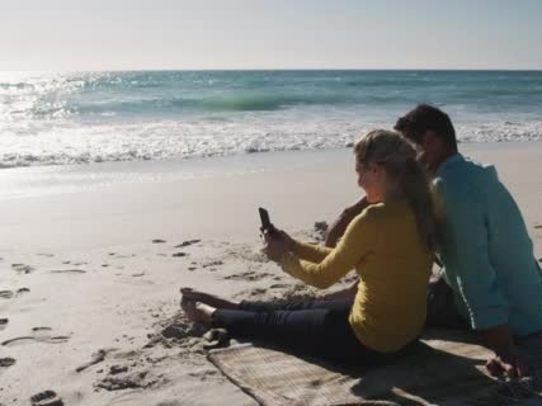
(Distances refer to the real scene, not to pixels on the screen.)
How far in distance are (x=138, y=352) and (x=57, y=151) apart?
9.55 metres

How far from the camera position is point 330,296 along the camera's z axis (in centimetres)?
415

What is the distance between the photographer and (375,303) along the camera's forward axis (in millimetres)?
3238

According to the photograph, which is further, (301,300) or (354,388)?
(301,300)

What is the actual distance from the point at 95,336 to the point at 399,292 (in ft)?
6.02

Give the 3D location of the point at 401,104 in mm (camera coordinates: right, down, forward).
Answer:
(5280, -3973, 28436)

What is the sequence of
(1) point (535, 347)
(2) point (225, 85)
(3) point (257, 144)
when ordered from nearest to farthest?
(1) point (535, 347) < (3) point (257, 144) < (2) point (225, 85)

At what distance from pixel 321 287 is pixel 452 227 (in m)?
0.66

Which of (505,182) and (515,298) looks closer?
(515,298)

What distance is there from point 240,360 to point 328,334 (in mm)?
488

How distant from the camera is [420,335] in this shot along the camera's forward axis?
3.71 metres

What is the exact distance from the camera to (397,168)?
3068 millimetres

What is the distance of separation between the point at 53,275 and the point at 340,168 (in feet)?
19.4

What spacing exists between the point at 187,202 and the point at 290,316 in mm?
4413

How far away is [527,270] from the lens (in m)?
3.43

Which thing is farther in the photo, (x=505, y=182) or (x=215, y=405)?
(x=505, y=182)

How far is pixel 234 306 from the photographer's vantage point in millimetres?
4142

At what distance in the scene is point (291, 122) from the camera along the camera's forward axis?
19.6 m

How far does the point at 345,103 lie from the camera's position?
2839 cm

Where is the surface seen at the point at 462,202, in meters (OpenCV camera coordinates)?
(0.87, 0.00, 3.21)

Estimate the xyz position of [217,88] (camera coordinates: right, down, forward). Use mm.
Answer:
(-2877, -6205, 38217)

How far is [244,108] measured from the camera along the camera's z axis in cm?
2637

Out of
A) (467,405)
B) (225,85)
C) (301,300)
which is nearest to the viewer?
(467,405)
